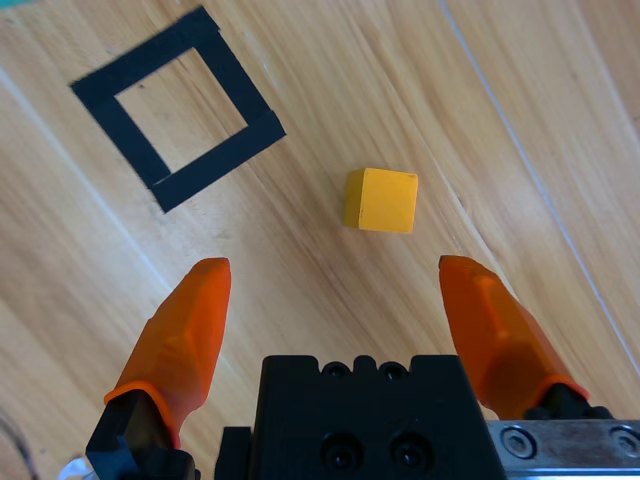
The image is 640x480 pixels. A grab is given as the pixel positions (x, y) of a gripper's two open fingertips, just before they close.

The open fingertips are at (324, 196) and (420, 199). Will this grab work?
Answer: Yes

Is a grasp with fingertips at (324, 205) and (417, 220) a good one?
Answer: Yes

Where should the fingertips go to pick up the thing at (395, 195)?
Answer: [[321, 198], [422, 204]]

